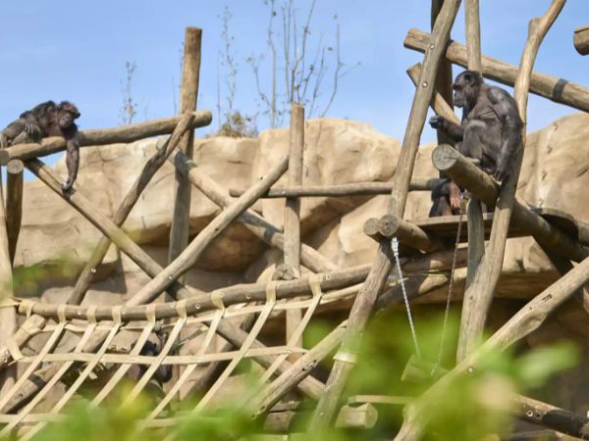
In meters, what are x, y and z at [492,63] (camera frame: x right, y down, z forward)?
(1.62, -1.29, 16.91)

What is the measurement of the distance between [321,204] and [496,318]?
3260 millimetres

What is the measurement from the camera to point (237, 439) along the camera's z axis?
3.12 m

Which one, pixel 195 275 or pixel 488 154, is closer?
pixel 488 154

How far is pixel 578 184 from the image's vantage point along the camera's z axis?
68.9ft

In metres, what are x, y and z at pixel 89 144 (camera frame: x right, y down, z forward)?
(-2.11, -0.78, 21.17)

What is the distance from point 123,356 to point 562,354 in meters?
13.7

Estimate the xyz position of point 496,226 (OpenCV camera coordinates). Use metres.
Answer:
(1.33, 0.04, 13.64)

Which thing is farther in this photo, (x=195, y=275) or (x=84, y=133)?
(x=195, y=275)

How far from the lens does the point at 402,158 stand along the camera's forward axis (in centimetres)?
1405

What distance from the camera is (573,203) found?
20901 millimetres

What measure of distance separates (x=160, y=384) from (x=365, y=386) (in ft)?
60.5

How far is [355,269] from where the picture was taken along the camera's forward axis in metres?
15.2

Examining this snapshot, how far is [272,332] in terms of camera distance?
2545 centimetres

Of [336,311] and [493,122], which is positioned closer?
[493,122]

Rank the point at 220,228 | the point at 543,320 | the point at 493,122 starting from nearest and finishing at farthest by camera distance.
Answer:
1. the point at 543,320
2. the point at 493,122
3. the point at 220,228

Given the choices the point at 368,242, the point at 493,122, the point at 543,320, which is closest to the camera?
the point at 543,320

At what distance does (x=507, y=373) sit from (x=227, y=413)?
16.2 inches

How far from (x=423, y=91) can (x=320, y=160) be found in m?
11.6

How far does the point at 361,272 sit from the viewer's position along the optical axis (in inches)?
599

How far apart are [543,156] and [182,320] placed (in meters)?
6.99

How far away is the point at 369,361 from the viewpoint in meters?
3.73

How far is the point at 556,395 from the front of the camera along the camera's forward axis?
22.5 m
